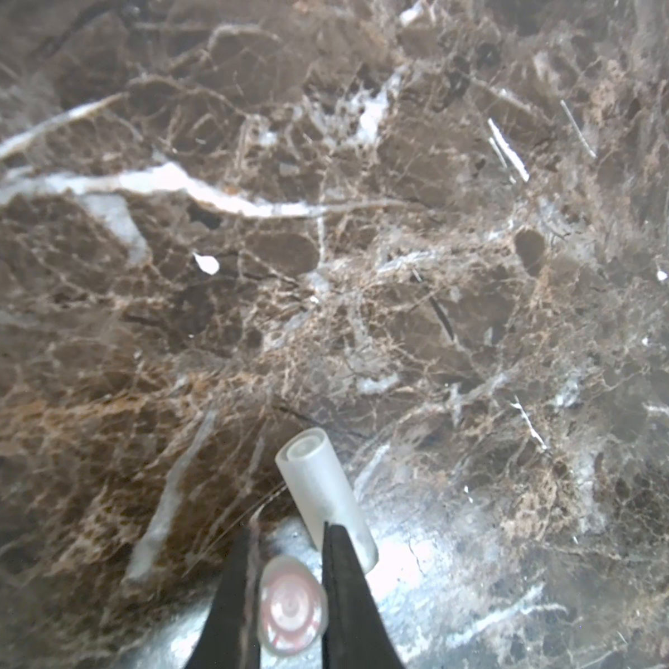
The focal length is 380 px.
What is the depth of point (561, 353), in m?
0.148
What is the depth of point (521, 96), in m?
0.141
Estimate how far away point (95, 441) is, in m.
0.089
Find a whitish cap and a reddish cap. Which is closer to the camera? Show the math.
Whitish cap: pixel (324, 498), depth ≈ 9.7 cm
Reddish cap: pixel (290, 605), depth ≈ 6.8 cm
Depths: 6.8 < 9.7
Answer: reddish cap
